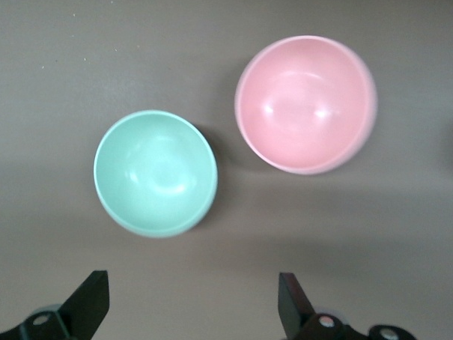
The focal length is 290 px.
Query: Scanning sideways across the image, starting from which edge, left or right, would the pink bowl at (305, 104) turn up later?
Result: Left.
Query: If the pink bowl at (305, 104) were pushed a little toward the left edge of the frame, would it get farther from the centre?
Result: No.
